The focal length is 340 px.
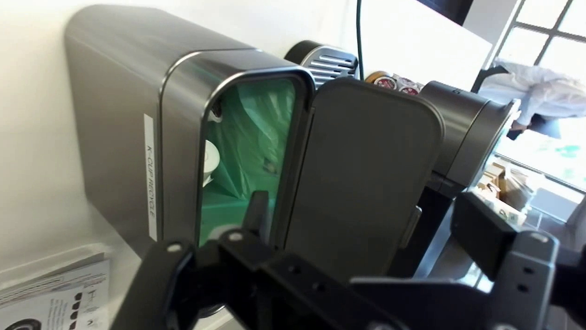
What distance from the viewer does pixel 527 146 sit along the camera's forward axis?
3.258 m

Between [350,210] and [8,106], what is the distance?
1.070 feet

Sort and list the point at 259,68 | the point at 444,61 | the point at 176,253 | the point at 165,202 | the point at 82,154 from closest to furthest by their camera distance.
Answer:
the point at 176,253 < the point at 259,68 < the point at 165,202 < the point at 82,154 < the point at 444,61

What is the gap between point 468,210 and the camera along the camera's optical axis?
0.144 metres

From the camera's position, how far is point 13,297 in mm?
392

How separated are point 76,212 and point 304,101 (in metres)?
0.314

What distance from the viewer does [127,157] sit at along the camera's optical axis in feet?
0.978

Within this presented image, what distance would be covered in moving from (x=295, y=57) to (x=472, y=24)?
11.400 ft

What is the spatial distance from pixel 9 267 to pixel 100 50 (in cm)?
27.9

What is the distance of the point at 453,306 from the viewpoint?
3.39 inches

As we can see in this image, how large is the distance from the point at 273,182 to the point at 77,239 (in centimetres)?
27.1

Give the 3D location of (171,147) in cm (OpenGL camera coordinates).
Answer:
(-8.7, 1.2, -24.4)

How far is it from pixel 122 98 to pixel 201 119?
10.2 cm

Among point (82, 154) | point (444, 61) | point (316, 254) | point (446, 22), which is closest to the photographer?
point (316, 254)

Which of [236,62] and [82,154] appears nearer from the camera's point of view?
[236,62]

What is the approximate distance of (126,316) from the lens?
0.265 ft

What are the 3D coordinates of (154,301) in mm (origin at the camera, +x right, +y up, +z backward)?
(-34, -34, -85)

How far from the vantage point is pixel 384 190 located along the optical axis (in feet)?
0.951

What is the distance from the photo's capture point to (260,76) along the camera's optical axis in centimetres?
23.3

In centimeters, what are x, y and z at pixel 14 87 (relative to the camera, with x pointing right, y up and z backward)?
(-25.1, 7.0, -31.1)

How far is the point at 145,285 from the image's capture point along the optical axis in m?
0.091

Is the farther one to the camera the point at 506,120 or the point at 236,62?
the point at 506,120

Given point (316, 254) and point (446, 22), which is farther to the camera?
point (446, 22)
